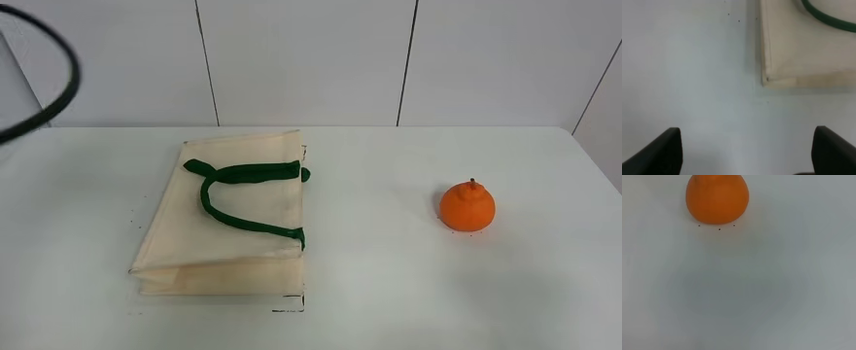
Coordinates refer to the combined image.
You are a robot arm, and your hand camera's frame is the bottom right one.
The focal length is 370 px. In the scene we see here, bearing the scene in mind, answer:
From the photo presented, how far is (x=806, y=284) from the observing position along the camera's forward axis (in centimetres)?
43.7

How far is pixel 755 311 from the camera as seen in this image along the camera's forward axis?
16.31 inches

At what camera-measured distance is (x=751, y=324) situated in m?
0.404

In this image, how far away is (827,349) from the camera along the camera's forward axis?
390 mm

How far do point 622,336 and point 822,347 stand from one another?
21.0 centimetres

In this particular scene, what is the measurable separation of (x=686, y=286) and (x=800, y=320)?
13.6cm

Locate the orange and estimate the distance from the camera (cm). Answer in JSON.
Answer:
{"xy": [717, 194], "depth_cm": 45.3}

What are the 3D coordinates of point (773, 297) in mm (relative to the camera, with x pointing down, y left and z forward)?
(40, -40, 425)

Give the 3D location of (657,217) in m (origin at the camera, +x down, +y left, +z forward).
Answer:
(-0.062, 0.111, 0.500)

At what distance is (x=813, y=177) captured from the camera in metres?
0.558

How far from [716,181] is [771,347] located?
0.207 metres

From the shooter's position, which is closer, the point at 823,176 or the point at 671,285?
the point at 671,285

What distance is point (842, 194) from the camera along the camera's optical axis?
1.758 feet

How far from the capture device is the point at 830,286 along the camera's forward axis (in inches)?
17.21

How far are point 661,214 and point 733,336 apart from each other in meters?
0.205

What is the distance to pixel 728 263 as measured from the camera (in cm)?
45.4
